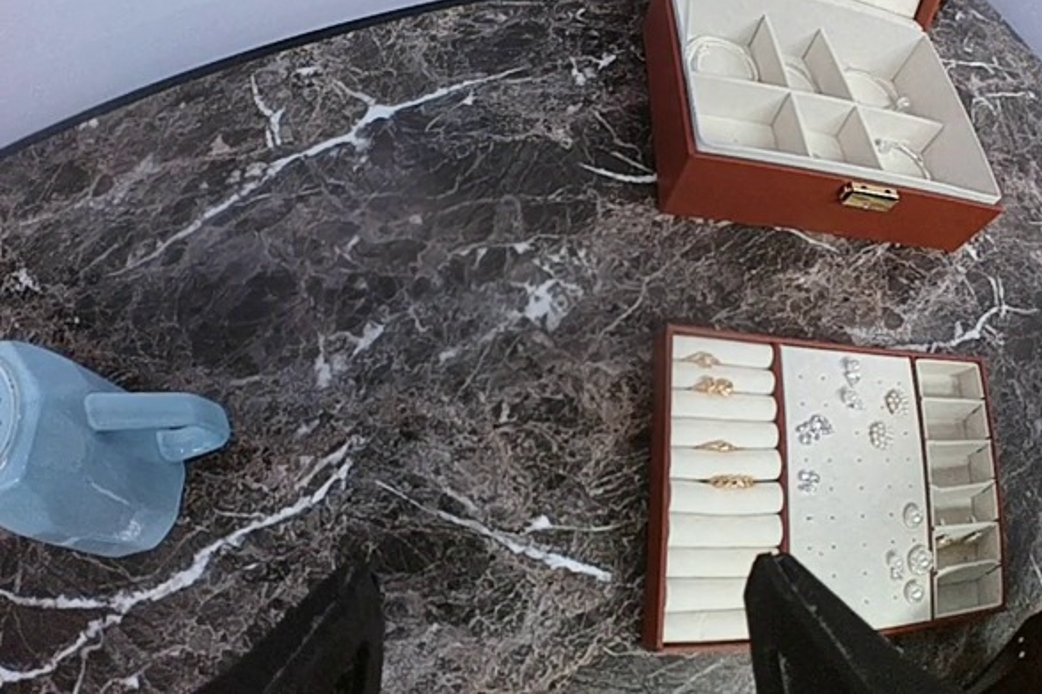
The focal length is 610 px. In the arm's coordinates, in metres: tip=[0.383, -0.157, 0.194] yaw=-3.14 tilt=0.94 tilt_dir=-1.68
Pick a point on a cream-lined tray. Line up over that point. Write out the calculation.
Cream-lined tray: at (845, 458)
Where the gripper would land: (505, 588)
Gap right in the image ≈ 0.166 m
Gap up in the image ≈ 0.053 m
Image right, in the arm's axes = (cos(yaw), sin(yaw)) = (cos(-3.14), sin(-3.14)) = (-1.000, -0.002)
Image up, in the arm's axes = (-sin(yaw), cos(yaw)) = (0.002, -1.000)
Move = gap right × image right + gap up × image up = 0.166 × (-1.000, -0.002) + 0.053 × (0.002, -1.000) = (-0.166, -0.053) m
New position = tip + move = (0.383, -0.157) + (-0.166, -0.053) = (0.217, -0.210) m
Distance to move = √((-0.166)² + (-0.053)²) = 0.174 m
Already lined up (within 0.02 m)? 0.174 ≥ 0.02, so no
